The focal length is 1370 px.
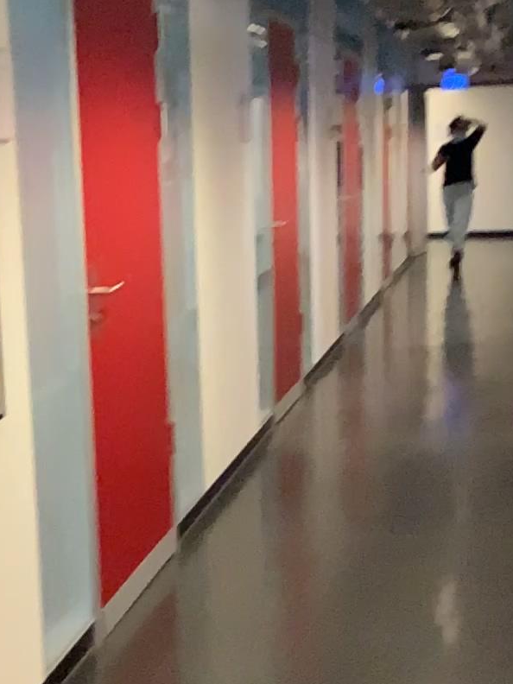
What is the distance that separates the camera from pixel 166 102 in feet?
16.0

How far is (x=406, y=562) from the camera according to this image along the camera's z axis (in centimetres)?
479

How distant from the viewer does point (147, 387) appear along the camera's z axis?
4.70 meters

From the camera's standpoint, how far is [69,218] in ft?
12.6

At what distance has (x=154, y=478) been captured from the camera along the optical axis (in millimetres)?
4844

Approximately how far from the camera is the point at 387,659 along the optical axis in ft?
12.8
